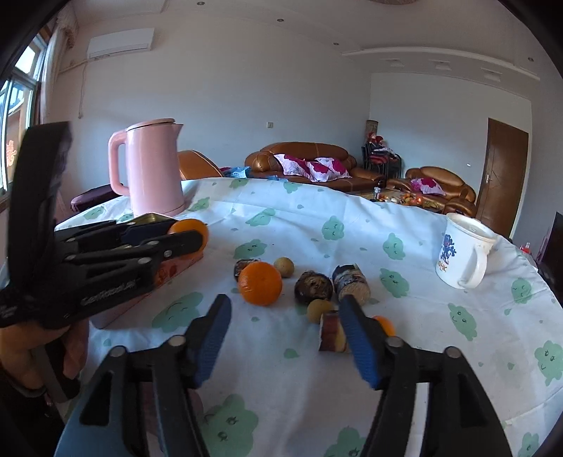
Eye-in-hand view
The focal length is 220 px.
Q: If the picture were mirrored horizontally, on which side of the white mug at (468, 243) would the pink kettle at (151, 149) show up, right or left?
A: right
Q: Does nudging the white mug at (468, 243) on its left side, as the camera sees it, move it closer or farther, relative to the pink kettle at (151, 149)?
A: farther
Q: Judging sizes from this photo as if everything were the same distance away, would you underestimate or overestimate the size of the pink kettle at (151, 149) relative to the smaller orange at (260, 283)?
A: underestimate
